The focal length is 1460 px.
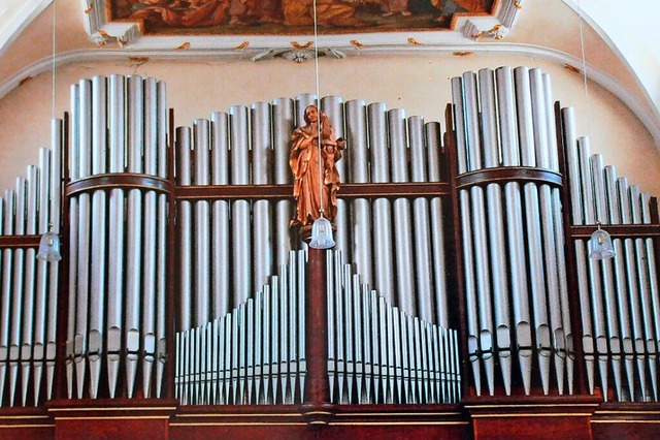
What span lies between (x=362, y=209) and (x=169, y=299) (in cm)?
226

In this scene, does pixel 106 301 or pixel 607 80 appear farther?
pixel 607 80

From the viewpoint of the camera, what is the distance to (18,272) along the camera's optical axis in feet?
50.5

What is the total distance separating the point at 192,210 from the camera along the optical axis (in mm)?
15531

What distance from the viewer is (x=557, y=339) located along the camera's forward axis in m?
14.7

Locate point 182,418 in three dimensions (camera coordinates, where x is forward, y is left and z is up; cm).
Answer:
(1469, 149, -200)

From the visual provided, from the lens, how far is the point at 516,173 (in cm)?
1528

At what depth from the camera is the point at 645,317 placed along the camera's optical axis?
15.2 m

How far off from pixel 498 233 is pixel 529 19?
3427mm

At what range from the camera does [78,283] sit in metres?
15.0

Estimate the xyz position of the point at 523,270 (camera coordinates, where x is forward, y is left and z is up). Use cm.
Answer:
(1492, -198, -51)

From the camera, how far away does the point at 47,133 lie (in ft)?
57.0

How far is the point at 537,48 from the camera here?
17781mm

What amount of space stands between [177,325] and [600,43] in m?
6.06

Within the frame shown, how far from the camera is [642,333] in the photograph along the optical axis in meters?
15.2

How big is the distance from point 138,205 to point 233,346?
1.80 m

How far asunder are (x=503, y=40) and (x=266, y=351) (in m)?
5.36

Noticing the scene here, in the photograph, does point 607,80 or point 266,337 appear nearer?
point 266,337

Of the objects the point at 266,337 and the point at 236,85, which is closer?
the point at 266,337

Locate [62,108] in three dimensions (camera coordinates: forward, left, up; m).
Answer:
(17.44, 3.20, 1.33)

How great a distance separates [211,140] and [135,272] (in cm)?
178
